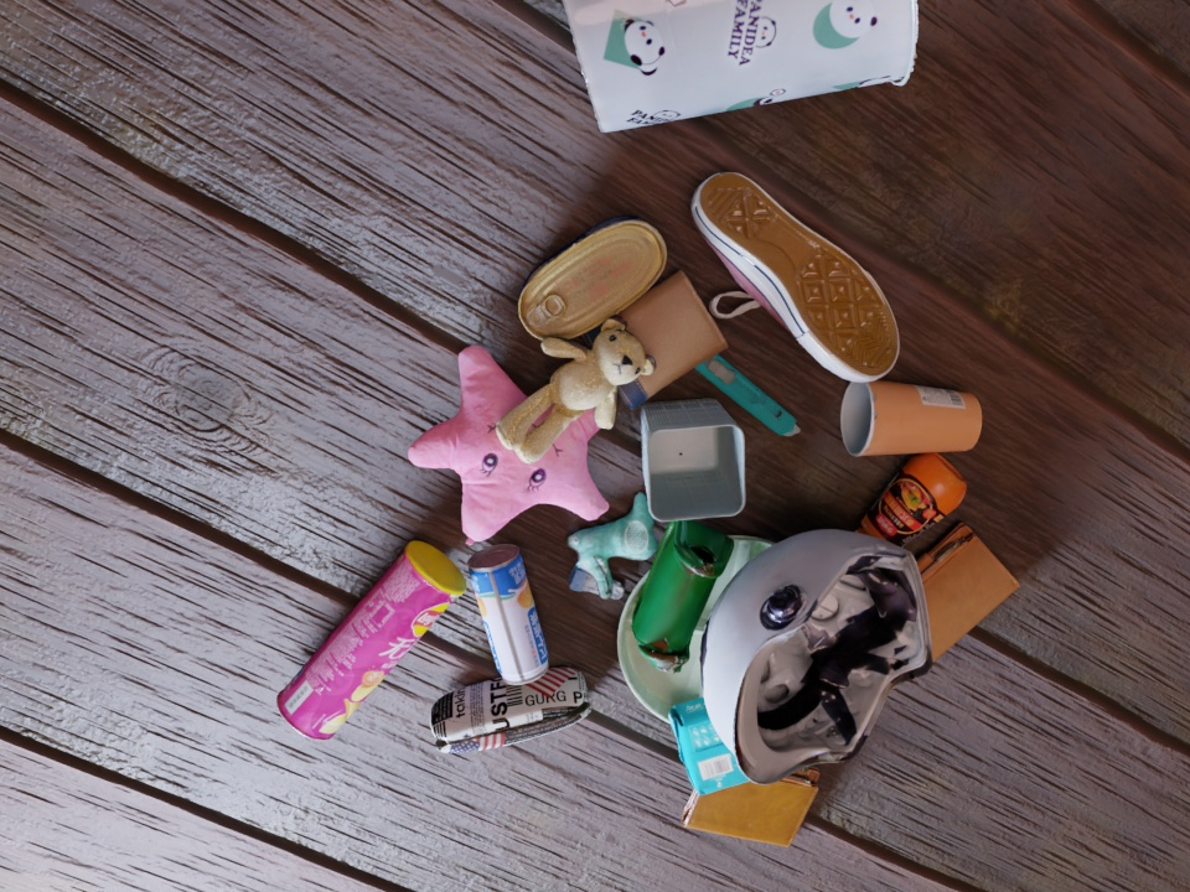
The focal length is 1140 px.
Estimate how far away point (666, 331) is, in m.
1.056
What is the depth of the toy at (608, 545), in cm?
114.0
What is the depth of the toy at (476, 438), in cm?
107.3
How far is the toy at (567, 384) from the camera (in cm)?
102.2
